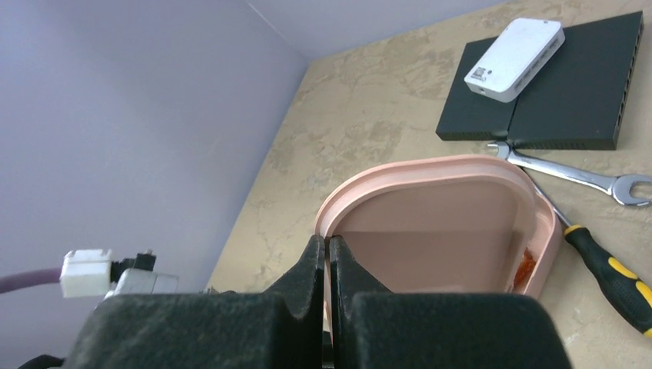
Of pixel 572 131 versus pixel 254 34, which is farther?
pixel 254 34

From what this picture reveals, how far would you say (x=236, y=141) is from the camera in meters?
0.800

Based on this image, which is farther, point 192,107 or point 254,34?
point 254,34

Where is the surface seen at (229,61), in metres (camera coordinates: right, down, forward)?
(-0.238, -0.297, 0.772)

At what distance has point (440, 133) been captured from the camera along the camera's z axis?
1.528 feet

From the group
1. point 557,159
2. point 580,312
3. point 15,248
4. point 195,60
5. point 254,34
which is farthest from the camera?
point 254,34

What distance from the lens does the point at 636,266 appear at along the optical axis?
11.30 inches

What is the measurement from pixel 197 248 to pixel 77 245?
222mm

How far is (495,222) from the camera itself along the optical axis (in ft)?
0.487

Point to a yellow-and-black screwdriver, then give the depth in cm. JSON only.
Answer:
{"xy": [611, 281], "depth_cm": 27.3}

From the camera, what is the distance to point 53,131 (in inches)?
22.83

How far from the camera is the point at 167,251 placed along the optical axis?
2.340 feet

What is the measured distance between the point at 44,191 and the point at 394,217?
0.687 m

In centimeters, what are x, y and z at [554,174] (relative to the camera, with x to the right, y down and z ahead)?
(24.3, -1.6, 36.1)

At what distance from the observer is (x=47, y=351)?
60.3 cm

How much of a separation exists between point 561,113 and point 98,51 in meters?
0.748

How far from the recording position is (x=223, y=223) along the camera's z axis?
79.4 cm

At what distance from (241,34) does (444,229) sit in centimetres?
78.5
